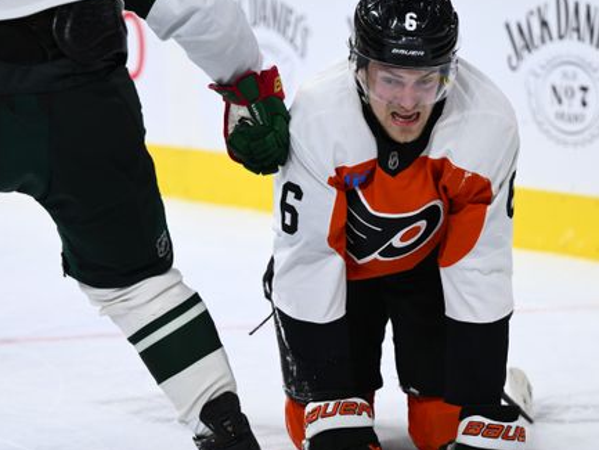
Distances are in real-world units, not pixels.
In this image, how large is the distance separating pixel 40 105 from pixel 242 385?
2474 millimetres

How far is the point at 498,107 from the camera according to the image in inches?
209

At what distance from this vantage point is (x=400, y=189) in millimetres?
5293

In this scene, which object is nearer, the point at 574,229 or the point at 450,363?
the point at 450,363

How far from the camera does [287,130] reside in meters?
5.30

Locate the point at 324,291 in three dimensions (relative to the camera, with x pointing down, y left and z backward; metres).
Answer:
(0.11, -0.04, -5.33)

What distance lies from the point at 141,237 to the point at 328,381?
0.64m

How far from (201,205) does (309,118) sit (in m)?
7.41

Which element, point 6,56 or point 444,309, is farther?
point 444,309

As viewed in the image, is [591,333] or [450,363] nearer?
[450,363]

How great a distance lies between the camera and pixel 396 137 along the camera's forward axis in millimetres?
5246

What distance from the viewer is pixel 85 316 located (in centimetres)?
856

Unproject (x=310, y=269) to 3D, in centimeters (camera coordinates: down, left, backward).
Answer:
(7, -2, -535)

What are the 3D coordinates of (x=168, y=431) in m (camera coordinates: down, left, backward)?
(0.39, 0.25, -6.27)

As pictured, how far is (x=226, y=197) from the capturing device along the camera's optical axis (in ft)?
41.5

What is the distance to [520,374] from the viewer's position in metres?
6.35

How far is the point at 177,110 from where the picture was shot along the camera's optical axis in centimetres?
1313

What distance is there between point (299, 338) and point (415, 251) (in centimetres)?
27

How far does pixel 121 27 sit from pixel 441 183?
733 mm

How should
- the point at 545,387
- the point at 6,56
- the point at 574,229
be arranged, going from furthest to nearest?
the point at 574,229
the point at 545,387
the point at 6,56

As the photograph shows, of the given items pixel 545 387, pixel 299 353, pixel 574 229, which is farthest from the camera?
pixel 574 229

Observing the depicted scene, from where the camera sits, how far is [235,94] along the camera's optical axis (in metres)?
5.21

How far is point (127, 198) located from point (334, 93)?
624mm
